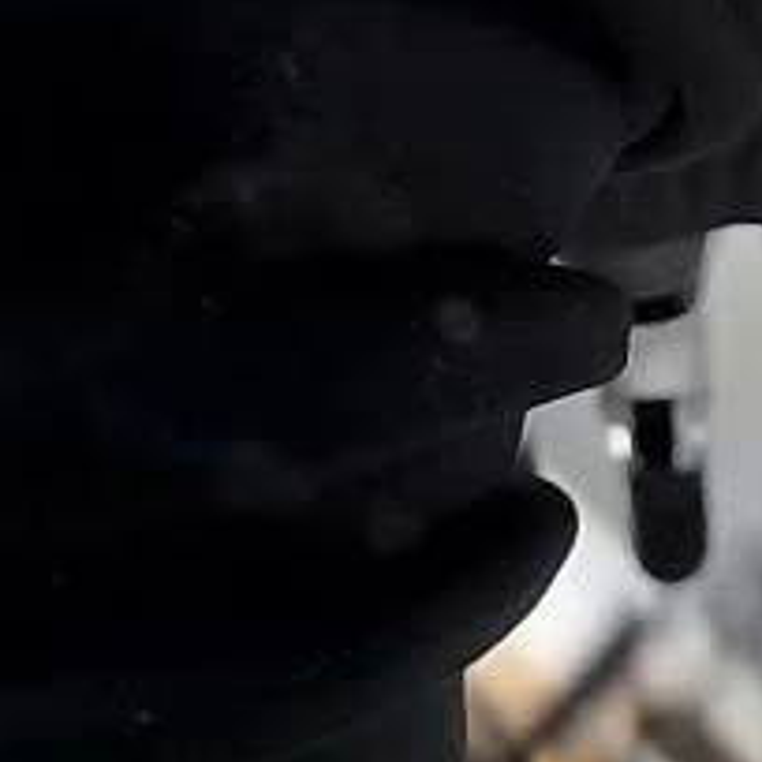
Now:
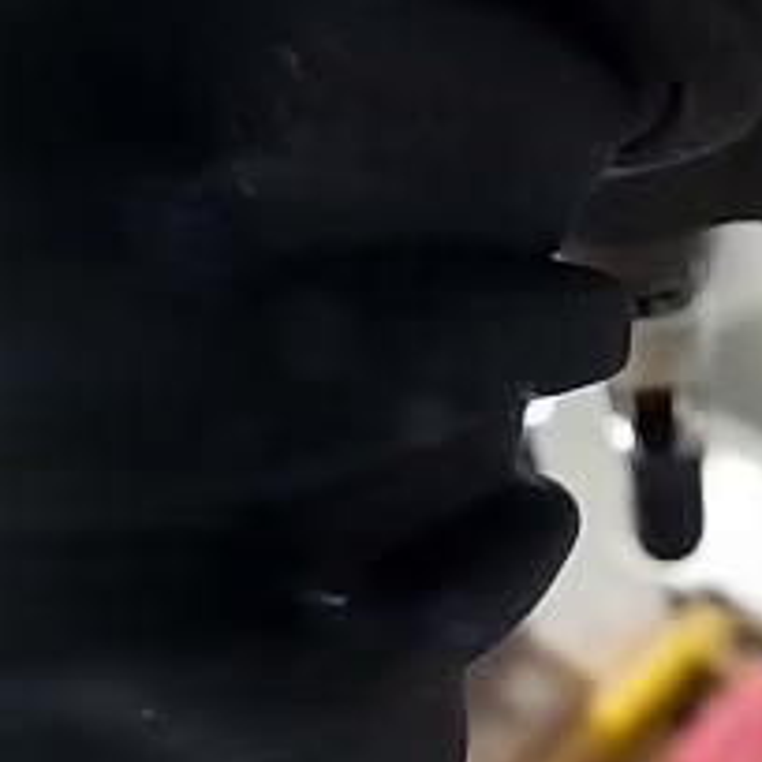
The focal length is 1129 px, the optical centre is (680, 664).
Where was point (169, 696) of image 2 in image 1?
on the gripper
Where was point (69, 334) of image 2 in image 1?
on the gripper
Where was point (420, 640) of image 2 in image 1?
on the gripper
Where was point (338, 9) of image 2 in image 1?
on the gripper
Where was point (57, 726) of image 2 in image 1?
on the gripper
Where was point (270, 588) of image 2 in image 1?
on the gripper
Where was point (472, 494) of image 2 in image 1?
on the gripper
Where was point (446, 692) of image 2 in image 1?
on the gripper
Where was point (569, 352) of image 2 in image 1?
on the gripper
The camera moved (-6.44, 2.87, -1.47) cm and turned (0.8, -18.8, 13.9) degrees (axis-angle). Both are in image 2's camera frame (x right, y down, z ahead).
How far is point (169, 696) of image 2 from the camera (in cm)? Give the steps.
Same point in image 1: it moves with the camera, so can't triangulate
Depth by eye ≈ 6.2 cm
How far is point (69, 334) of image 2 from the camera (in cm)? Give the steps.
Same point in image 1: it moves with the camera, so can't triangulate
Depth by eye ≈ 5.1 cm
